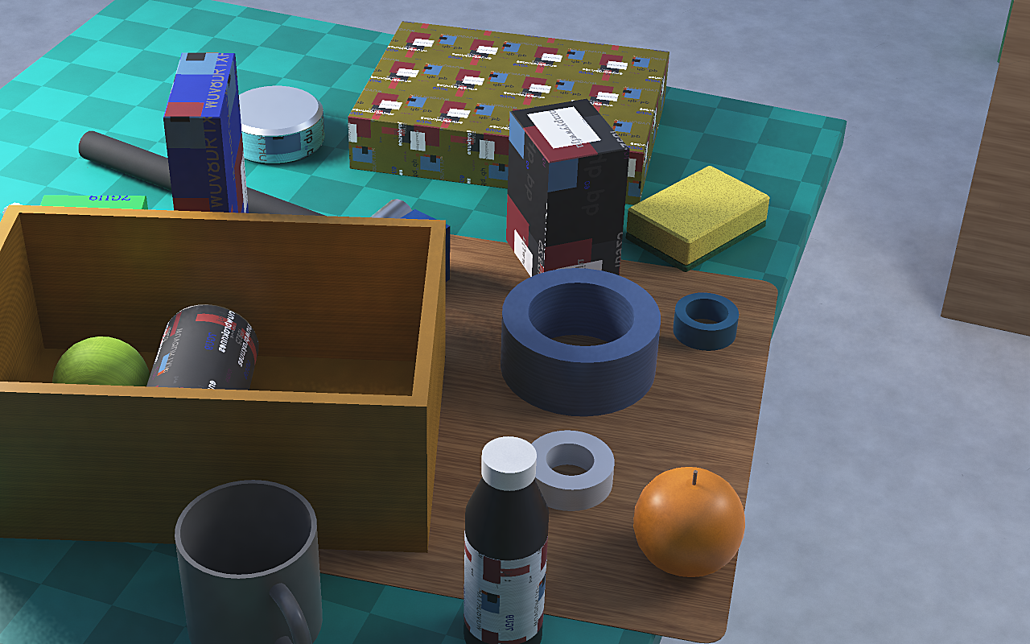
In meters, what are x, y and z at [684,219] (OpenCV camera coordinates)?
(0.135, -0.082, 1.274)

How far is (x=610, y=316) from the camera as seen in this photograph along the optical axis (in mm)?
1178

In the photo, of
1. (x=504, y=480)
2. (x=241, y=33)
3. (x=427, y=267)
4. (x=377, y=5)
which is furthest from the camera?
(x=377, y=5)

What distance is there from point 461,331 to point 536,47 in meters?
0.372

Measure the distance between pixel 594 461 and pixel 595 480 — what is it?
1.9cm

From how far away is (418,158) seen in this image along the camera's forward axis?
53.55 inches

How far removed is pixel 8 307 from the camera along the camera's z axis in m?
1.077

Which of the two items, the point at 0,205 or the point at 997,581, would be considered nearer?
the point at 0,205

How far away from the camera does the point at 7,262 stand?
1072mm

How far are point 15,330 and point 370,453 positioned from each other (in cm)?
29.6

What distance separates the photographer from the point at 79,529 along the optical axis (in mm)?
1005

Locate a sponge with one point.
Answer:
(697,218)

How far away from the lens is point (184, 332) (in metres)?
1.077

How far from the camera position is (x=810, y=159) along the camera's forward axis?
1415 mm

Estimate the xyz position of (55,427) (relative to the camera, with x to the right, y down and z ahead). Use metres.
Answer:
(-0.274, 0.063, 0.956)

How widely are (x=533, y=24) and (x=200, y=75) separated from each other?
210.8cm

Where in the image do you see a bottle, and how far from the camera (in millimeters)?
[505,548], 885 millimeters

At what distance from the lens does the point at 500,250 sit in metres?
1.285

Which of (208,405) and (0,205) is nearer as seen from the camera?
(208,405)
